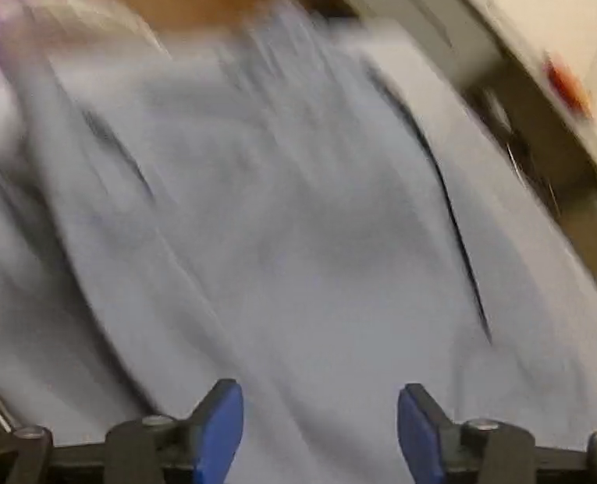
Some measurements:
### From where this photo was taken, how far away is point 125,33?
0.68 m

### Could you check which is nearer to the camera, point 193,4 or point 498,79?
point 193,4

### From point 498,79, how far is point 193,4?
0.96 m

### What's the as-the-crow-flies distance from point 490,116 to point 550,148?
0.23 m

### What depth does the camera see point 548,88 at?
1.63 m

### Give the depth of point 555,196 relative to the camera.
1.75 m

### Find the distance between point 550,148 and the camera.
1.75 m

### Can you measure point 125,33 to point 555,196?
1.49 m

